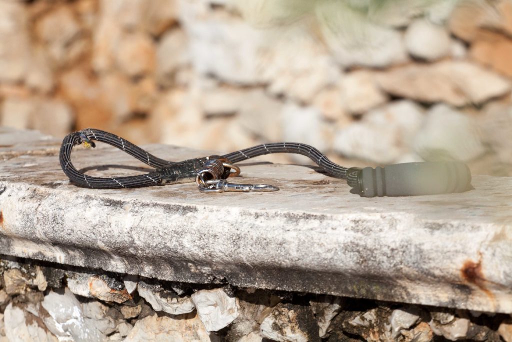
Of the point at 276,26 and the point at 202,175, the more distant from the viewpoint is the point at 202,175.
The black elastic cord at 175,167 is at a depth of 1.200 m.
The camera is separated from the point at 2,228 by 1.163 m.
The depth of the point at 61,228 is 1.105 m.
The black elastic cord at 175,167 and the point at 2,228 are 0.219 m apart.
The vector from the point at 276,26 to the point at 61,228 has a length of 0.362 m.
